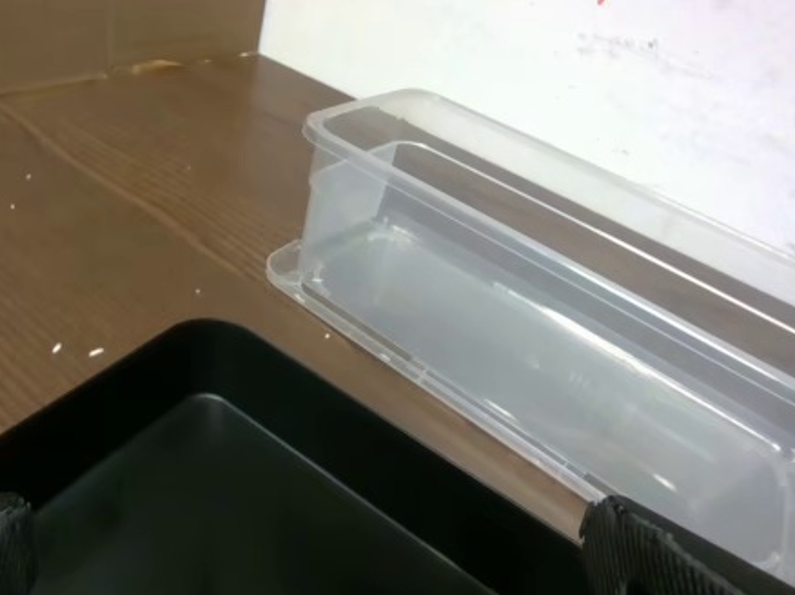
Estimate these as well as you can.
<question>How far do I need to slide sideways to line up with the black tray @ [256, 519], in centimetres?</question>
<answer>left by 2.1</answer>
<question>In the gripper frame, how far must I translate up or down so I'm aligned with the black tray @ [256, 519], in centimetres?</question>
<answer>down by 10.6</answer>
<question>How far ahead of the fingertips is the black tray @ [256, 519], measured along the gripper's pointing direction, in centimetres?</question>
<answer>10.8</answer>
